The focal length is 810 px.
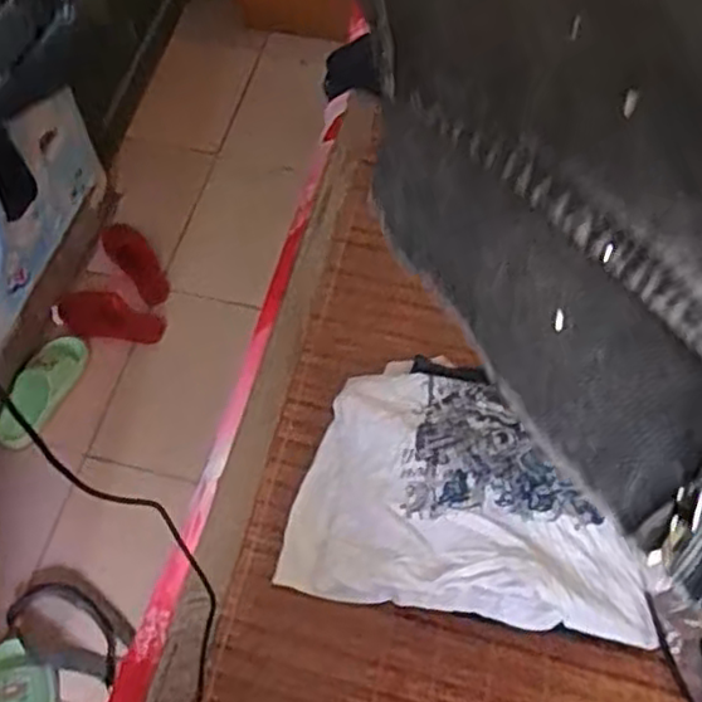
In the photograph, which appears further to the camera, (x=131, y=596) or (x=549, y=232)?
(x=131, y=596)

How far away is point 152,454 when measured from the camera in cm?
151.9

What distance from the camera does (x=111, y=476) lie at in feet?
4.934

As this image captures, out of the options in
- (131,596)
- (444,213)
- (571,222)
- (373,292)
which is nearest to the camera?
(571,222)

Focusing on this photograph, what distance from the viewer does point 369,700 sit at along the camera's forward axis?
96.2 cm

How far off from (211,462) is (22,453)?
0.580 metres

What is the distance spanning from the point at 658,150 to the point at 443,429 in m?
0.796

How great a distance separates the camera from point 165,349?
63.44 inches

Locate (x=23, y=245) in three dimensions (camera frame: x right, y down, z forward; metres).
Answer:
(-0.611, -0.199, 1.453)

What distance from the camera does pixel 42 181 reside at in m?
1.446

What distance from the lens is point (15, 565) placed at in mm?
1506

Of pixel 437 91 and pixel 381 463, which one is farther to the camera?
pixel 381 463

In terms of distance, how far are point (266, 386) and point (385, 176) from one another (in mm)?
859

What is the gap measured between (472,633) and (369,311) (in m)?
0.446

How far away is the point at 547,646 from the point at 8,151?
3.031ft

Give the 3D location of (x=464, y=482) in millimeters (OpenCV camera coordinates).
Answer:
(136, 154, 1024)

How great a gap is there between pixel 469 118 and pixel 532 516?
0.799 m

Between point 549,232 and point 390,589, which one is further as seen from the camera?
point 390,589

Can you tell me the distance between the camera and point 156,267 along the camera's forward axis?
1757mm

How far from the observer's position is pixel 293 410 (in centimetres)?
113.3

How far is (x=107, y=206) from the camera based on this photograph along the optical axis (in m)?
1.743

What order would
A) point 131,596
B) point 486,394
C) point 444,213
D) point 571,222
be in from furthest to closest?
point 131,596 → point 486,394 → point 444,213 → point 571,222

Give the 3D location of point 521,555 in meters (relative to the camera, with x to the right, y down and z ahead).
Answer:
(0.192, 0.227, 0.975)
